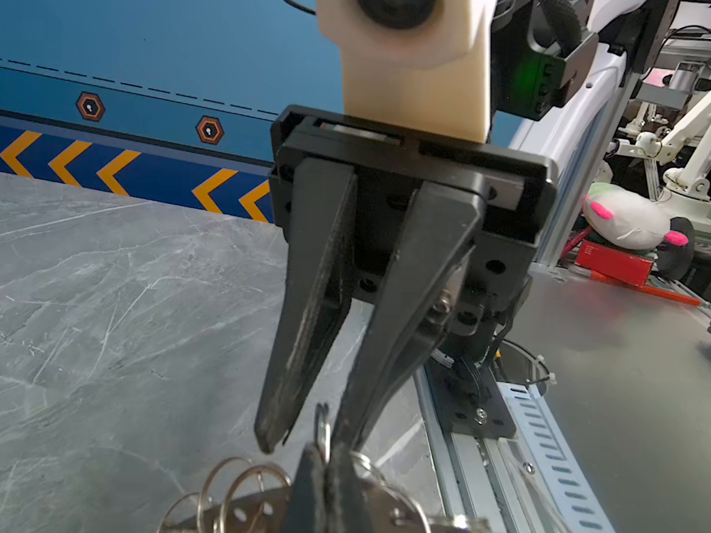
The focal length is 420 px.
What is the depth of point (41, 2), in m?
0.628
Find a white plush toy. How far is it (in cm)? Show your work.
Position in the image: (629, 220)
Edge pixels: (625, 248), (645, 198)
Size in the image = sqrt((645 - 625)^2 + (248 - 198)^2) = 54 px
Real size: about 8.4 cm
Depth = focal length * real size / size in the image = 420 * 8.4 / 54 = 65.3 cm
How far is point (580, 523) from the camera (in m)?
0.318
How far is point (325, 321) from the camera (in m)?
0.150
